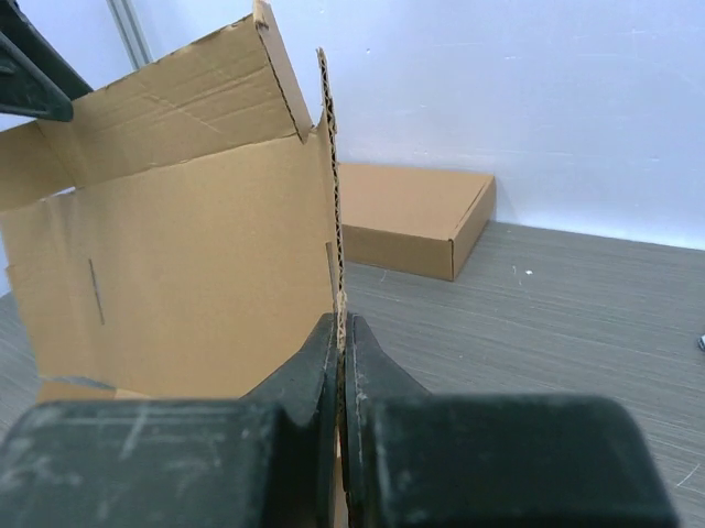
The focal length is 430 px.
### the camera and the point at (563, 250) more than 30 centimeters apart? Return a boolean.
true

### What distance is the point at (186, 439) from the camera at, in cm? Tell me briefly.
The point at (186, 439) sits about 3.2 centimeters away.

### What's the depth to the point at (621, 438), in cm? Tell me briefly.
It's about 3.2 centimeters away.

